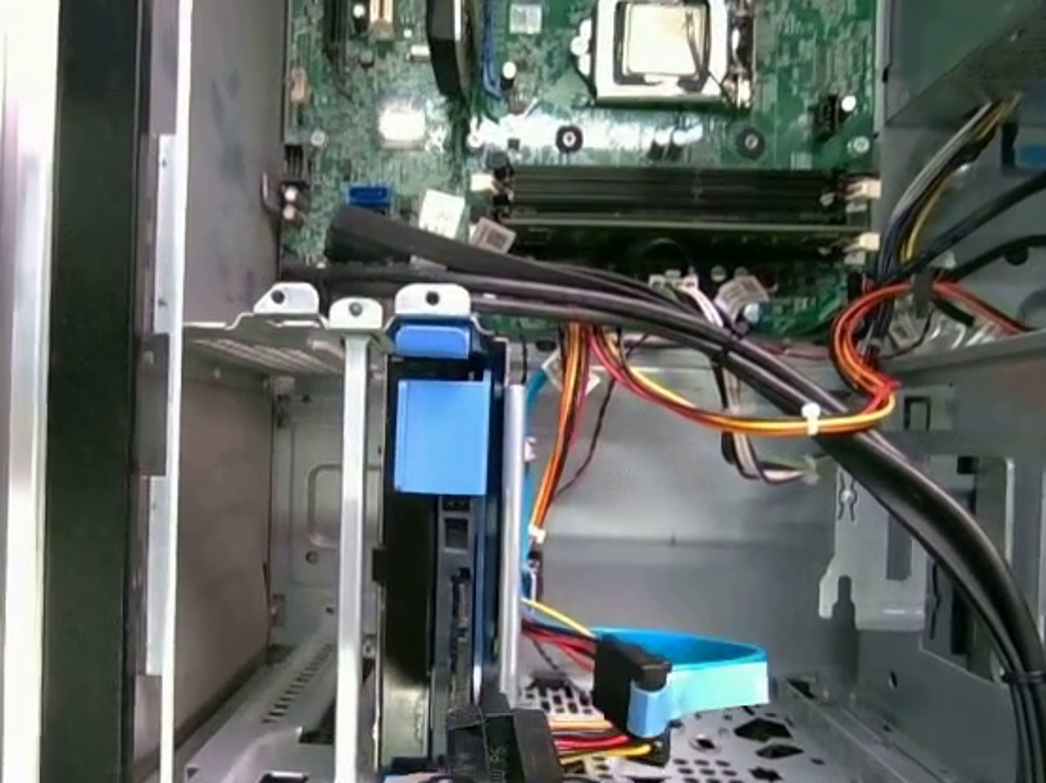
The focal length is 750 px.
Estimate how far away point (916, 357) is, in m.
0.259
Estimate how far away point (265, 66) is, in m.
0.298
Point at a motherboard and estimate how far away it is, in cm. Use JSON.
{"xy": [644, 131], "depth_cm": 30.8}
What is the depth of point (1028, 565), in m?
0.209
